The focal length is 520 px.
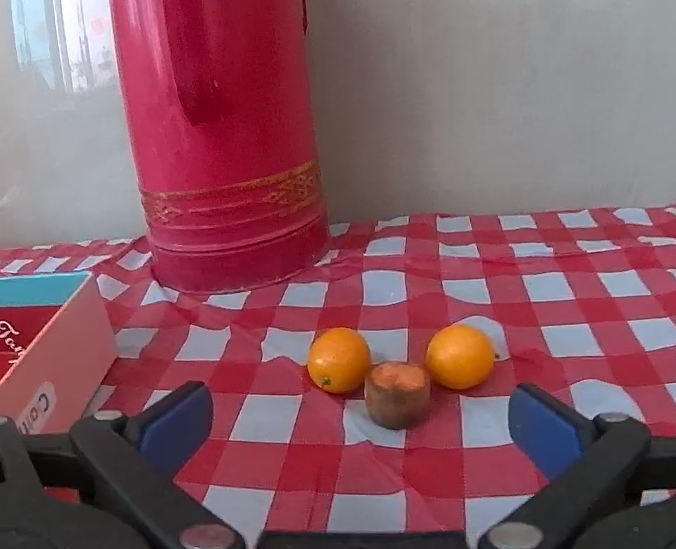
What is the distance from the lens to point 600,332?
0.27 metres

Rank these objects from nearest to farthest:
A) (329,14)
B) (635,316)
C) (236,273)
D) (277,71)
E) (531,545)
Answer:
(531,545), (635,316), (277,71), (236,273), (329,14)

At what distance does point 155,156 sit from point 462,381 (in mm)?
248

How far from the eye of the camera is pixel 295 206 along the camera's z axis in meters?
0.37

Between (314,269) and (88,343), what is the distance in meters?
0.17

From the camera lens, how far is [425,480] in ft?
0.64

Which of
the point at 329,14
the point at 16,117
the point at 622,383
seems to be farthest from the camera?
the point at 16,117

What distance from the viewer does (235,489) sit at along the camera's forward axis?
0.20 m

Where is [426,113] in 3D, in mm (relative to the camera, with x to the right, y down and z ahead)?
(78, -143, 441)

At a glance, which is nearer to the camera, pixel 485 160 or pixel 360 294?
pixel 360 294

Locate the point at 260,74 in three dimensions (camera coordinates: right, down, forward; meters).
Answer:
(-0.051, -0.130, 0.321)

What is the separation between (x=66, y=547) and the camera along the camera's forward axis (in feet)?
0.17

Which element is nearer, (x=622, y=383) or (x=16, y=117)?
(x=622, y=383)

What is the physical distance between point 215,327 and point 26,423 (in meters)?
0.14

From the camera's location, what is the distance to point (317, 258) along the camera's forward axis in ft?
1.30

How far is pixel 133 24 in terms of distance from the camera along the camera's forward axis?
0.30 metres

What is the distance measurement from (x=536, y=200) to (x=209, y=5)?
1.092 feet

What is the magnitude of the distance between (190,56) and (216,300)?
0.16 meters

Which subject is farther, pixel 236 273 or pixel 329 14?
pixel 329 14

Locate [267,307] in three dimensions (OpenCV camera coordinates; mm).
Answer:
(-46, 21, 340)

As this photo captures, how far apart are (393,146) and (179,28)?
23.2 centimetres

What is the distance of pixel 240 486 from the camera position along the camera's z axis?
0.672 ft

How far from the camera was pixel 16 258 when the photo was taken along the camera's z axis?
1.579 ft
